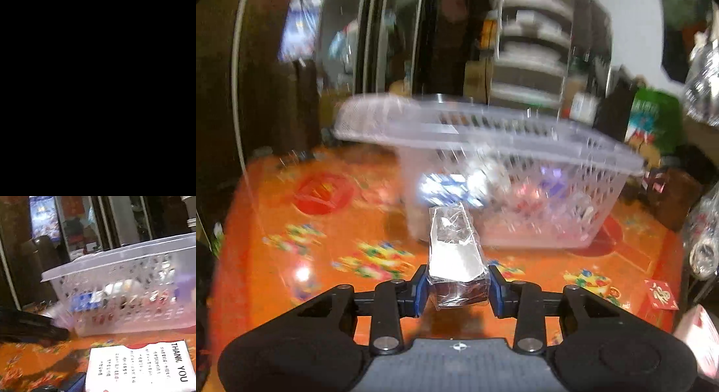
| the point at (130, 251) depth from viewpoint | 0.306 m. |
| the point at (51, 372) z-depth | 0.327 m. |
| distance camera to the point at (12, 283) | 1.350 m. |
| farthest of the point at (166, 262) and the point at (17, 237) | The point at (17, 237). |
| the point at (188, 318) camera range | 0.320 m. |
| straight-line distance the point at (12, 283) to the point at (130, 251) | 1.182 m. |
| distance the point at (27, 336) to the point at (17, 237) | 1.216 m. |
